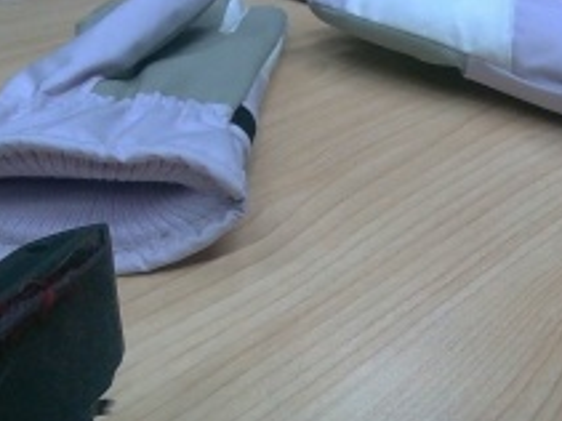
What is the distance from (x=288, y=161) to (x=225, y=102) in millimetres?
36

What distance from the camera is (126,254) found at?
19.5 centimetres

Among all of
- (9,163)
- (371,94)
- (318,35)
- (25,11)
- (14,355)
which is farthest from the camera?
(25,11)

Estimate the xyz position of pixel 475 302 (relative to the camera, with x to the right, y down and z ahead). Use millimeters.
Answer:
(61, 29, 174)

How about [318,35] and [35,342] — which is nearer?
[35,342]

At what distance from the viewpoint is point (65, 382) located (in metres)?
0.077

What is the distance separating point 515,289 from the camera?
177 mm

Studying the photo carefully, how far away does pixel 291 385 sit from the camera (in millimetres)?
154

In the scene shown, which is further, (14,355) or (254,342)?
(254,342)

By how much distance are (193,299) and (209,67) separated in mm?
117

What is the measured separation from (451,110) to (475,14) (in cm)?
4.5

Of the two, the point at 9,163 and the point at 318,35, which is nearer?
the point at 9,163

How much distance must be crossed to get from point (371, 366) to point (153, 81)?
5.83 inches

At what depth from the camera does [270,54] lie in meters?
0.298

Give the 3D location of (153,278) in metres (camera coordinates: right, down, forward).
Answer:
(-0.041, 0.022, 0.193)

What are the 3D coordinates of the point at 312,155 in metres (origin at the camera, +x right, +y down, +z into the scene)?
(0.014, -0.023, 0.250)

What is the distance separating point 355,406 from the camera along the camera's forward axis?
14.7 cm

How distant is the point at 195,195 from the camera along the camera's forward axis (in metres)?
0.194

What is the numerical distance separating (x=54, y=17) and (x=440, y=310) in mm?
353

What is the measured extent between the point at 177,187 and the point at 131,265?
0.095ft

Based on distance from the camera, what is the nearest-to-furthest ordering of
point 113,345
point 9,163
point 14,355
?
point 14,355 → point 113,345 → point 9,163

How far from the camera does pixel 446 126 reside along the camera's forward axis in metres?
0.265

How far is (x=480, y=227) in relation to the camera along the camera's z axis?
0.666ft
